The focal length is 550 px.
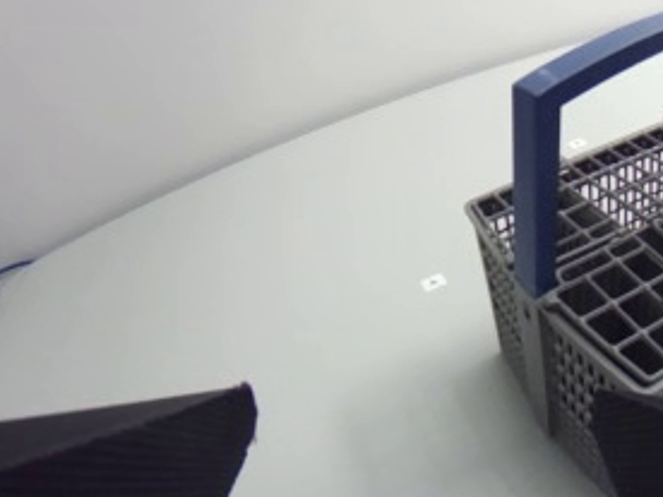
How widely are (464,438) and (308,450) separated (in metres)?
0.10

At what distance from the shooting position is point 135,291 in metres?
0.56

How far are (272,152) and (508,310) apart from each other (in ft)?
1.62

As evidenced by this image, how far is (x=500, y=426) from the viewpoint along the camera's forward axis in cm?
30.0

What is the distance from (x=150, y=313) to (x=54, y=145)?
318 mm

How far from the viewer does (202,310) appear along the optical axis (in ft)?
1.60

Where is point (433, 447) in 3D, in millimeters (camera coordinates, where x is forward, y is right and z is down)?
(305, 58, 119)

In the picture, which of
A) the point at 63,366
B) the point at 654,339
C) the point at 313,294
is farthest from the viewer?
the point at 63,366

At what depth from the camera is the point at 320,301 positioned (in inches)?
17.51

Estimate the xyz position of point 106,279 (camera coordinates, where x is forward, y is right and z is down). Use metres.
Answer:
(0.600, -0.265, 0.034)

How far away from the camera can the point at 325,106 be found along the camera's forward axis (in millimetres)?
729

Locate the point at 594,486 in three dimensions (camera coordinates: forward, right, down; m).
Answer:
(0.247, 0.137, 0.129)

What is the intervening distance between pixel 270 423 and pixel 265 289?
0.485 ft

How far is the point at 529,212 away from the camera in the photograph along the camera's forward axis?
197mm

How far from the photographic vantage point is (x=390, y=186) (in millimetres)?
549

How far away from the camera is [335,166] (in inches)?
24.41

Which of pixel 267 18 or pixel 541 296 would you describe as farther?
pixel 267 18

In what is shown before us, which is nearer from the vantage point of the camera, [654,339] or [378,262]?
[654,339]

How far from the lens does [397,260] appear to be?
454 mm

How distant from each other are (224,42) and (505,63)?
1.337ft

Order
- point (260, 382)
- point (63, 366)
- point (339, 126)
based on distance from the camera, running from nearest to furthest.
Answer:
point (260, 382) → point (63, 366) → point (339, 126)

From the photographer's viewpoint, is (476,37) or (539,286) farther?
(476,37)

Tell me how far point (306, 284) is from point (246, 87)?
0.34 metres
